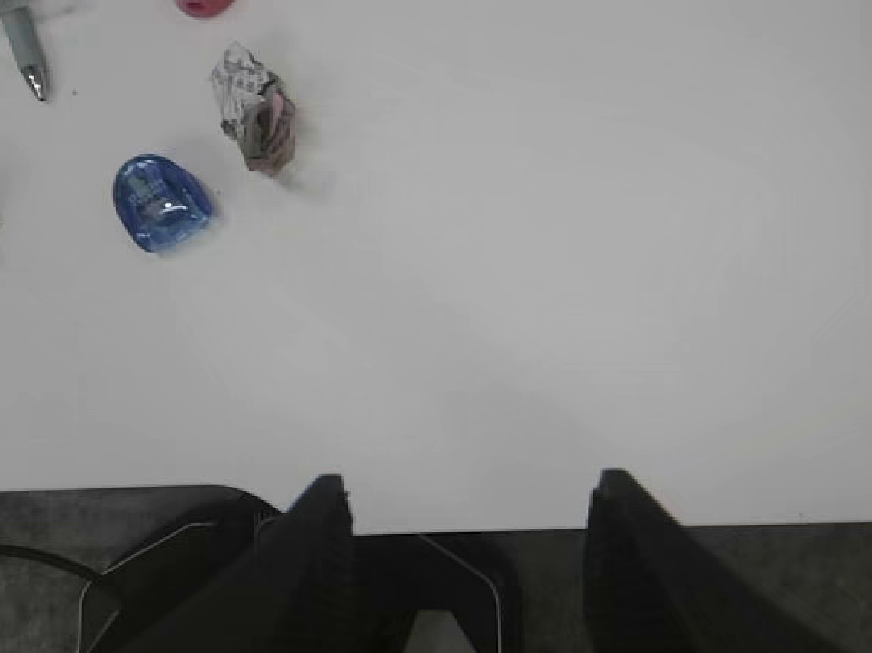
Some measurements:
(1) What vertical correction in the tool frame aligns the tool tip with the grey pen at x=19, y=26?
Solution: 0.060 m up
(2) how much further does the gripper need to advance to be level with the grey pen at x=19, y=26
Solution: 0.296 m
(3) Under 0.13 m from my fingertips to the blue pencil sharpener at x=161, y=205?
Solution: no
(4) Tell me the sideways distance I'd have to cover to line up with the grey pen at x=19, y=26.
Solution: 0.207 m left
